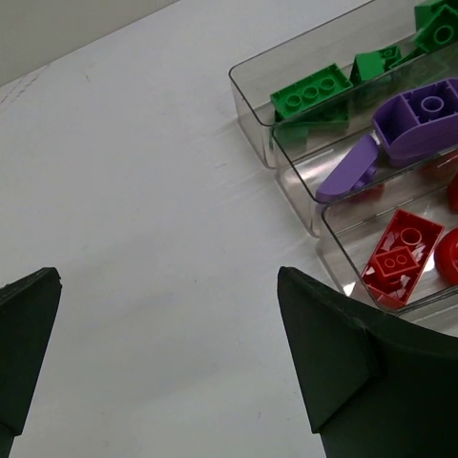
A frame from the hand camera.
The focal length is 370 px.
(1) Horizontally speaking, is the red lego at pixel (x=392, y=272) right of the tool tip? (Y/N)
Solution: Y
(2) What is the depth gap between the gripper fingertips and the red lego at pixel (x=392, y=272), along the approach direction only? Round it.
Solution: 0.05 m
